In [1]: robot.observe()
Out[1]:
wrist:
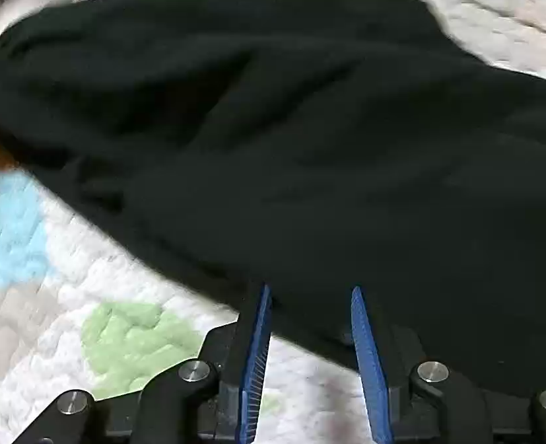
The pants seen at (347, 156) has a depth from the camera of 19 cm.
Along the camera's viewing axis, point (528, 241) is 16 cm out.
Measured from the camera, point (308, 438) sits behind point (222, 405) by 9 cm.
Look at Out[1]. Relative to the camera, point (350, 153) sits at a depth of 18 cm.
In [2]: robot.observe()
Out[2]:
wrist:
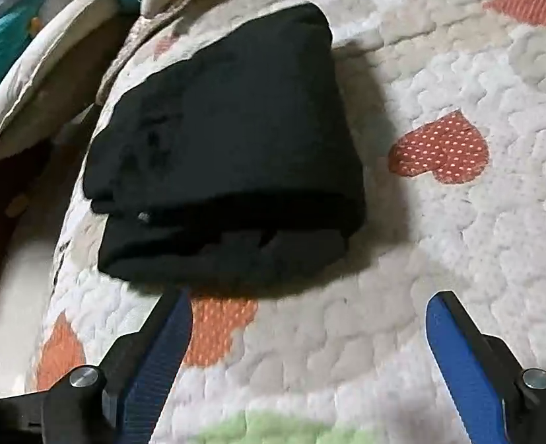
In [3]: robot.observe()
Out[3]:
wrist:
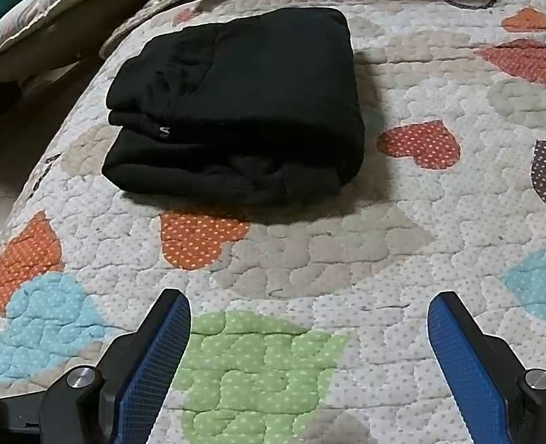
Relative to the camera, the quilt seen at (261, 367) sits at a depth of 19 cm.
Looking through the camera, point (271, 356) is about 20 cm away.
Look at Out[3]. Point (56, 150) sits 36 cm from the camera.
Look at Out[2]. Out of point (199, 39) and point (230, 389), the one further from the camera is point (199, 39).
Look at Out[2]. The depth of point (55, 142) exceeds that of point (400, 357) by 120 cm.
